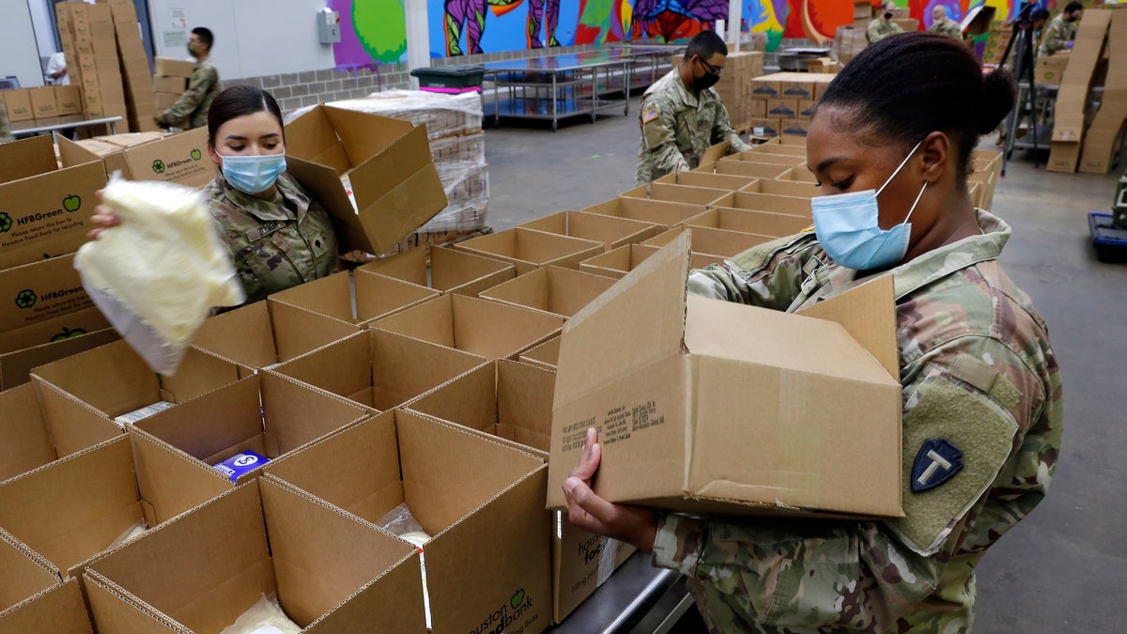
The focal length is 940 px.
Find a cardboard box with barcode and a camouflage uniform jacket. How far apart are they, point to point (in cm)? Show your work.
Cardboard box with barcode: pixel (714, 392), depth ~ 86.1 cm
Camouflage uniform jacket: pixel (948, 400), depth ~ 86.6 cm
Gap across the image ~ 21.7 cm
Depth gap = 86.6 - 86.1 = 0.5 cm
Distance = sqrt(gap across the image**2 + depth gap**2) = sqrt(21.7**2 + 0.5**2) = 21.7 cm
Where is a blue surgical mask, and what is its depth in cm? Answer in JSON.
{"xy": [861, 227], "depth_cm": 105.7}
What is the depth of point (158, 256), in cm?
119.6
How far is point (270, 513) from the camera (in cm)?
114.2
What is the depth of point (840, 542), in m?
0.902
